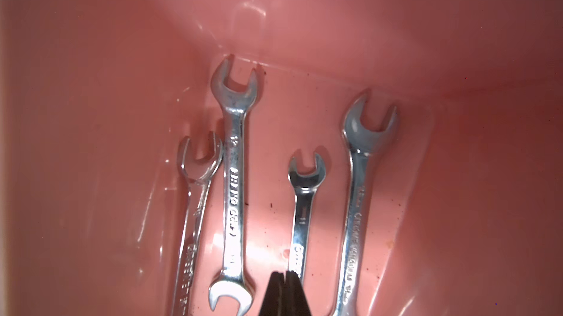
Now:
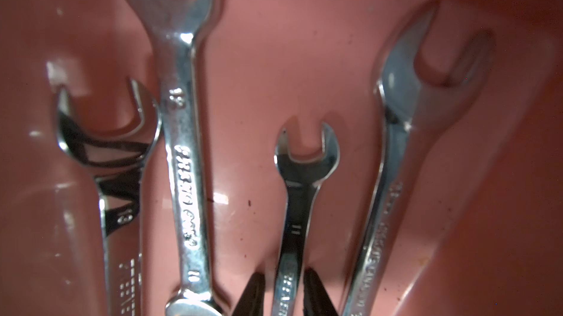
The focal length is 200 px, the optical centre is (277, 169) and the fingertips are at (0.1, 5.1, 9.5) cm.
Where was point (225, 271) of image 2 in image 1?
[253, 258]
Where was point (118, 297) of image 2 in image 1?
[182, 273]
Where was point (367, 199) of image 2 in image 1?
[345, 200]
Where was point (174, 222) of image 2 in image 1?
[222, 219]
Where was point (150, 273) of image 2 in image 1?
[199, 262]
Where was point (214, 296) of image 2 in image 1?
[244, 279]
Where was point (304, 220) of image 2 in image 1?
[307, 214]
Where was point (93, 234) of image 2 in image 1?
[178, 224]
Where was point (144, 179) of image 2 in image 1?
[208, 189]
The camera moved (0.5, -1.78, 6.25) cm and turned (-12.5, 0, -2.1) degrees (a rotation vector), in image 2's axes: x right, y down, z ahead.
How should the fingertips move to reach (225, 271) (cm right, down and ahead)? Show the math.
Match in image 1: (253, 258)
Lens distortion: small
Without the rotation = (253, 258) rotated by (12.5, 0, 2.1) degrees = (252, 209)
Disparity in y = 209 - 271 = -62 px
Pixels from centre = 209 - 169 = 40 px
Depth = (focal length · move down - pixels from centre · move ahead) / disparity = (200 · (-1.78) - 40 · 6.25) / (-62) = (-356 - 250) / (-62) = -606 / (-62) = 9.8 cm
Right of the camera ≈ -2.5 cm
Down from the camera ≈ 4.7 cm
Offset = (right, down, depth) - fingertips = (-2.5, 4.7, 9.8) - (0.1, 5.1, 9.5) = (-2.6, -0.4, 0.3) cm
If I closed now, would that point be between the fingertips? maybe
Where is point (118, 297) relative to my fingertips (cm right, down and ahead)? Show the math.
Match in image 1: (182, 273)
Lens distortion: small
Without the rotation = (182, 273) rotated by (12.5, 0, 2.1) degrees = (187, 219)
Disparity in y = 219 - 297 = -78 px
Pixels from centre = 219 - 169 = 50 px
Depth = (focal length · move down - pixels from centre · move ahead) / disparity = (200 · (-1.78) - 50 · 6.25) / (-78) = (-356 - 312.5) / (-78) = -668.5 / (-78) = 8.6 cm
Right of the camera ≈ -6.8 cm
Down from the camera ≈ 5.1 cm
Offset = (right, down, depth) - fingertips = (-6.8, 5.1, 8.6) - (0.1, 5.1, 9.5) = (-6.9, 0.0, -0.9) cm
If I closed now, would that point be between the fingertips? no
